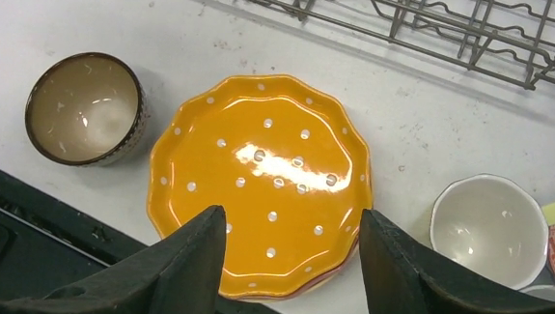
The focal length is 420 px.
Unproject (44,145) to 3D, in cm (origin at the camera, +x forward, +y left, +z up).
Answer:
(40.0, 21.6, 1.1)

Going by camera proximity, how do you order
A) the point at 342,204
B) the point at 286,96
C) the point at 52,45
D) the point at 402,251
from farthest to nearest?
the point at 52,45
the point at 286,96
the point at 342,204
the point at 402,251

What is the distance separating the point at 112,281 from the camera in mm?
82

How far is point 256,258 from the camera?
358mm

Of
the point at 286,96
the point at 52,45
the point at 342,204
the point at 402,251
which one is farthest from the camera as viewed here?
the point at 52,45

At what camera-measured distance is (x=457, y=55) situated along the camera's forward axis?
1.429 ft

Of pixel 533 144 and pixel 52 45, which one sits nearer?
pixel 533 144

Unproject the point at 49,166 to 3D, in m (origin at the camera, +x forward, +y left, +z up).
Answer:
(0.453, 0.240, -0.010)

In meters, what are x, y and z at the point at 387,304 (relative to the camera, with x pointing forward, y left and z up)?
(0.100, -0.027, -0.036)

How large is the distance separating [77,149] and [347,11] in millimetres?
320

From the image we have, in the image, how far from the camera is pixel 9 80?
1.596 feet

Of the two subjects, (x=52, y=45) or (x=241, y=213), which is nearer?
(x=241, y=213)

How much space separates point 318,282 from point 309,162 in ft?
0.338

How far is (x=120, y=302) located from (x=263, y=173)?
0.312 metres

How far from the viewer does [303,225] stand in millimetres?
361

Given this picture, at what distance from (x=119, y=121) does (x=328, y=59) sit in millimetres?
232

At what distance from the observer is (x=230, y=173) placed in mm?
380

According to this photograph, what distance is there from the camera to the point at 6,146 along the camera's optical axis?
18.28 inches

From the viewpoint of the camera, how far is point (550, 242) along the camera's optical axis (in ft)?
1.196

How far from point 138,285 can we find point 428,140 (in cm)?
38.5

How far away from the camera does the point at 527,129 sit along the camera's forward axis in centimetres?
40.8

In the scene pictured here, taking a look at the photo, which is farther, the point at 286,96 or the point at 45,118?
the point at 45,118

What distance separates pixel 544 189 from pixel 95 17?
1.703 feet
